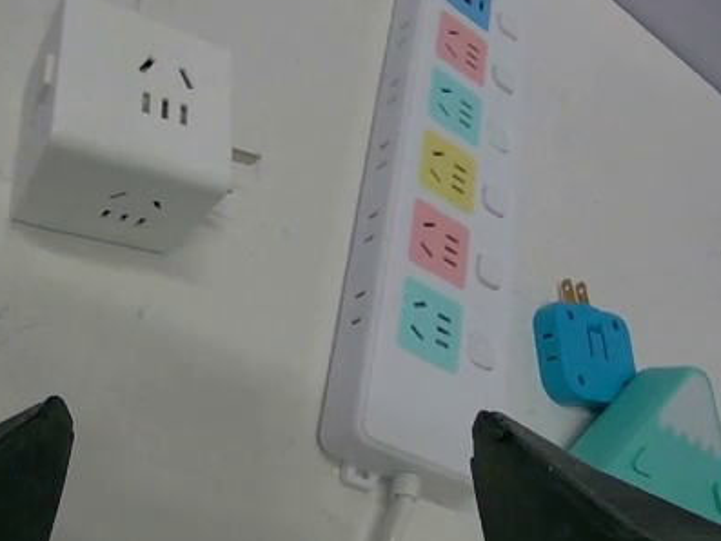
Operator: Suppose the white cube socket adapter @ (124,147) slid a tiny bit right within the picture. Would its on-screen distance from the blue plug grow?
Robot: no
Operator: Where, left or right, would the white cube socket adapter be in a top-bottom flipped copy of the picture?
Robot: left
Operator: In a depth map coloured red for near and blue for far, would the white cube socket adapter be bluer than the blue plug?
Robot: no
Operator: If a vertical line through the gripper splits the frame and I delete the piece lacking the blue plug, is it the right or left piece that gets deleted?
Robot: left
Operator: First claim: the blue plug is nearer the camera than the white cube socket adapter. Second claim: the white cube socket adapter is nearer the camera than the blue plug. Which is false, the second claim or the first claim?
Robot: the first claim
